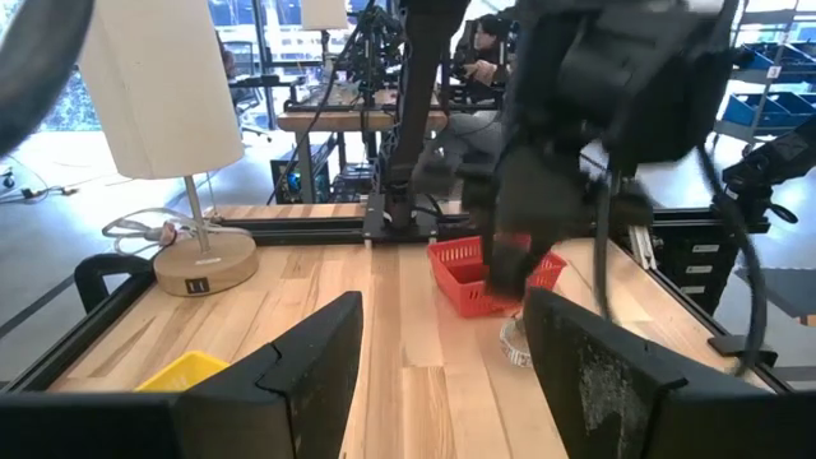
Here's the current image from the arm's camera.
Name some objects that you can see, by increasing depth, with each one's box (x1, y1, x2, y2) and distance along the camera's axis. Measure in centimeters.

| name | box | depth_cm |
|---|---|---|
| yellow plastic bin | [135, 351, 229, 391] | 37.1 |
| wooden workbench | [52, 204, 734, 459] | 41.7 |
| white table lamp | [79, 0, 258, 296] | 44.5 |
| wooden workbench | [277, 89, 446, 133] | 181.7 |
| metal shelving rack | [714, 0, 816, 152] | 343.3 |
| blue storage bin | [723, 94, 790, 127] | 357.5 |
| office chair | [224, 41, 273, 143] | 450.1 |

